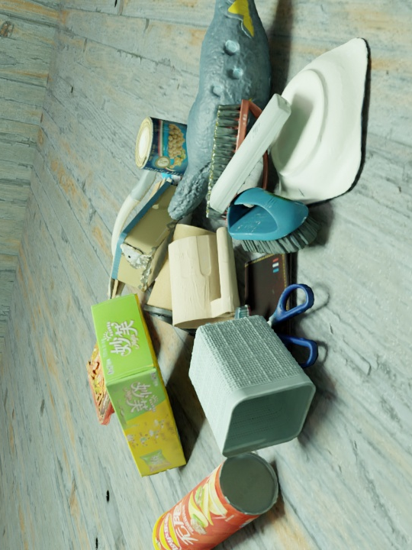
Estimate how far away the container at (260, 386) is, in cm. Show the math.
Opposite edges: (226, 320), (278, 444)
Physical size parallel to the image plane ≈ 13.7 cm
Apparent size = √((278 - 226)² + (444 - 320)²) = 134 px
Focal length ≈ 700 px
Depth = focal length · physical size / apparent size = 700 · 13.7 / 134 = 71.6 cm
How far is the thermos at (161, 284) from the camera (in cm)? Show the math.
Opposite edges: (203, 228), (161, 321)
Physical size parallel to the image plane ≈ 13.9 cm
Apparent size = √((203 - 161)² + (321 - 228)²) = 102 px
Depth = focal length · physical size / apparent size = 700 · 13.9 / 102 = 95.4 cm
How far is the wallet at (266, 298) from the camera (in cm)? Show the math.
Opposite edges: (279, 254), (279, 333)
Physical size parallel to the image plane ≈ 9.0 cm
Apparent size = 333 - 254 = 79 px
Depth = focal length · physical size / apparent size = 700 · 9.0 / 79 = 79.7 cm
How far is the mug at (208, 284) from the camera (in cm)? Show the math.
Opposite edges: (195, 235), (195, 329)
Physical size parallel to the image plane ≈ 11.5 cm
Apparent size = 329 - 235 = 94 px
Depth = focal length · physical size / apparent size = 700 · 11.5 / 94 = 85.6 cm
